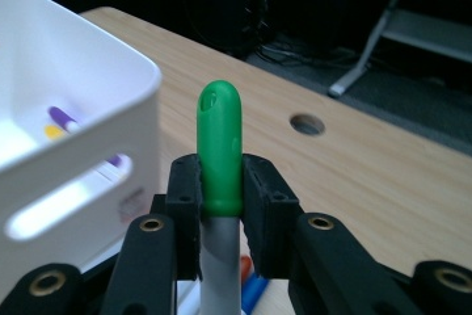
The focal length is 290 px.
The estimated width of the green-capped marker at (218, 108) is 15 mm.
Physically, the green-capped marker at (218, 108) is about 46 mm in length.
